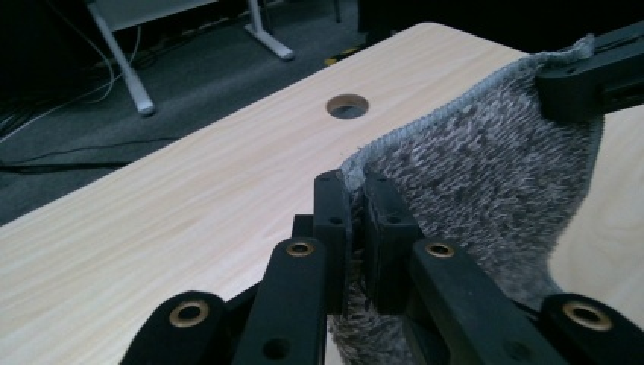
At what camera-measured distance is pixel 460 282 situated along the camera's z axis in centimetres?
6.0

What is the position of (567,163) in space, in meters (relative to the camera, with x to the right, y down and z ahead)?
(0.109, -0.009, 0.145)

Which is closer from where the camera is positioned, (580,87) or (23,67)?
(580,87)

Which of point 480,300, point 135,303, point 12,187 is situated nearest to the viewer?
point 480,300

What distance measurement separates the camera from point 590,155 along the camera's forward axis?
0.14 metres

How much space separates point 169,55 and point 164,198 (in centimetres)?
197.2

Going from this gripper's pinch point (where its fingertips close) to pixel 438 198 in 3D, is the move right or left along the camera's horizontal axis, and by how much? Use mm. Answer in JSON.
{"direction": "right", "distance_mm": 35}

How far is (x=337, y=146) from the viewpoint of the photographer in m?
0.34

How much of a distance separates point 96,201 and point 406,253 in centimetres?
33.4

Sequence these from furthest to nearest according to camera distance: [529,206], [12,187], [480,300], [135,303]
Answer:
[12,187], [135,303], [529,206], [480,300]

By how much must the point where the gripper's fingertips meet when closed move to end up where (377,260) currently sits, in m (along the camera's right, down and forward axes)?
(0.003, 0.011, -0.036)

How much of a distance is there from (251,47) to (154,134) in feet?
2.78

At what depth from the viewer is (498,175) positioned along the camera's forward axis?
0.14 m

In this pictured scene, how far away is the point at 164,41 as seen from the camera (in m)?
2.06

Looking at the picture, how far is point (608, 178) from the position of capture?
0.29 metres

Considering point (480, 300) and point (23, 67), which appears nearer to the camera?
point (480, 300)

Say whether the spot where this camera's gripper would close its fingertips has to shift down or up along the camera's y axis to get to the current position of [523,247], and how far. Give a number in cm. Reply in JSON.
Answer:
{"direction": "down", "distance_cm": 2.5}

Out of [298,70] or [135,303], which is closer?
[135,303]

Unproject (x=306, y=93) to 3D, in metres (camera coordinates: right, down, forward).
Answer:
(-0.020, -0.112, 0.414)

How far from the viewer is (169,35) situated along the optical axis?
6.796ft

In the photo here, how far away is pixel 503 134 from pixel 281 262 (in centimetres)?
10.7

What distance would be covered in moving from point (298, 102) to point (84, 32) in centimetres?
182.7

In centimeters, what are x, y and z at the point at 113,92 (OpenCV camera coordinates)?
(-109.1, -47.4, 170.8)

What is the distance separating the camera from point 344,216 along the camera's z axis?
3.26 inches

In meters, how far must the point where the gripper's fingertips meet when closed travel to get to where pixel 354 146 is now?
0.23

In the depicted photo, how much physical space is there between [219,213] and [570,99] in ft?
0.85

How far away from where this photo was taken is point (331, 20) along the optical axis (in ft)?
7.03
